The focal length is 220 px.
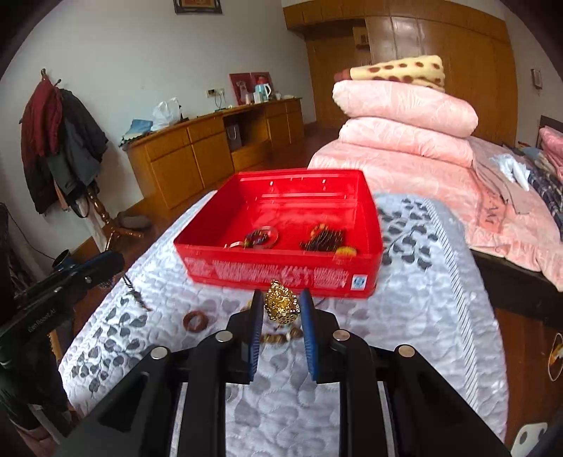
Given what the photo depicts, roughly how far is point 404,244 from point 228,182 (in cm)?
31.9

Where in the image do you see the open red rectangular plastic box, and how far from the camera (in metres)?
(281, 272), 0.225 metres

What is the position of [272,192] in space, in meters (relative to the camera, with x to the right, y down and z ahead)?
(-0.018, -0.093, 0.421)

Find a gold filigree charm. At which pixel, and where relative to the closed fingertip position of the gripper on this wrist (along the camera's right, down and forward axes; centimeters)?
(281, 305), offset (-0.1, 0.2, -0.7)

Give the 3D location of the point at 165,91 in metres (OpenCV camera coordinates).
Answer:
(-1.098, -1.395, 1.466)

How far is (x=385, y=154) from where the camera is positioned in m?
0.764

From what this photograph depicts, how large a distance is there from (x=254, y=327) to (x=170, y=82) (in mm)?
2328

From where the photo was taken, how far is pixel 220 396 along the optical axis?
0.157ft

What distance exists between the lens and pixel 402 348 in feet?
0.201

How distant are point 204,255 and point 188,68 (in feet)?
7.744

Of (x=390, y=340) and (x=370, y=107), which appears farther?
(x=370, y=107)

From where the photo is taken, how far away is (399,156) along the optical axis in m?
0.735

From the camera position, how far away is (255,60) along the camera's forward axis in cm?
215.8

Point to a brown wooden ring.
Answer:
[195,320]

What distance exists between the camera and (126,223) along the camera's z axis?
4.356ft

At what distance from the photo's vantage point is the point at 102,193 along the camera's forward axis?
1316mm

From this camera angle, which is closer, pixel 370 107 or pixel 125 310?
pixel 125 310

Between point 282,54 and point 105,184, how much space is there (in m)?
3.110

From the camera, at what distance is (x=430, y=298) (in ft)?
0.672

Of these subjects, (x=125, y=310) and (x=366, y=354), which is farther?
(x=125, y=310)
